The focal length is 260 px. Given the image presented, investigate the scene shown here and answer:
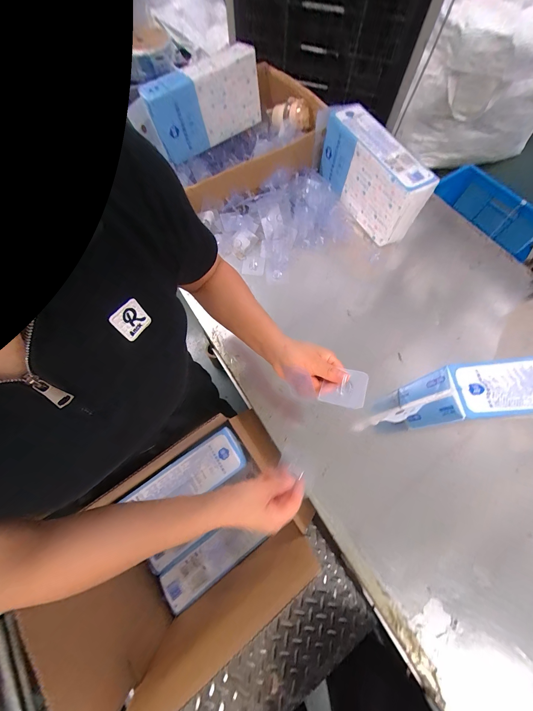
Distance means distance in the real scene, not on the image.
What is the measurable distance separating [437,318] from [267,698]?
119.2 centimetres

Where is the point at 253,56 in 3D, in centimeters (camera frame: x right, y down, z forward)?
(-3.5, -77.4, 66.9)

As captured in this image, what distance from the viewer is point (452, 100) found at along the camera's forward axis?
144.1 centimetres

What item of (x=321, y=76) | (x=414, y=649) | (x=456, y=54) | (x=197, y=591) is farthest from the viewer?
(x=456, y=54)

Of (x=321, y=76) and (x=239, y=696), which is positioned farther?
(x=321, y=76)

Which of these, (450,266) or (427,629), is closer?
(427,629)

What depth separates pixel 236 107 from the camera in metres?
0.734

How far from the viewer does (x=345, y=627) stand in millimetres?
671

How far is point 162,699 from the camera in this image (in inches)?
13.29

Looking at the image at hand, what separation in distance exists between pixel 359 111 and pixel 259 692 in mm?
1441

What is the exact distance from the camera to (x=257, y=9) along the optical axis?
77.9 cm

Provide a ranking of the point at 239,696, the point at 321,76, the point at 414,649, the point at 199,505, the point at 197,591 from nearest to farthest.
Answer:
the point at 199,505
the point at 414,649
the point at 197,591
the point at 239,696
the point at 321,76

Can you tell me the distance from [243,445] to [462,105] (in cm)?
220.5

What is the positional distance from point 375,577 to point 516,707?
0.253m

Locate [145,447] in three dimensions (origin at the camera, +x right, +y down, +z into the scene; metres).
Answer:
(-0.177, 0.134, 0.377)

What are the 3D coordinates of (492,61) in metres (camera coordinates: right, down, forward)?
(1.130, -1.468, 1.290)

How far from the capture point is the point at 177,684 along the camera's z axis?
350mm

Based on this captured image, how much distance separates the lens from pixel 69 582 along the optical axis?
258 millimetres

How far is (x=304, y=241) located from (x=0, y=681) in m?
1.394

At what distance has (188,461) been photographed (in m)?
0.516

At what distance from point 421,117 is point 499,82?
0.369 metres

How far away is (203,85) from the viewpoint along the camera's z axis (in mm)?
653

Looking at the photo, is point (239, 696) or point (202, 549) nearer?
point (202, 549)
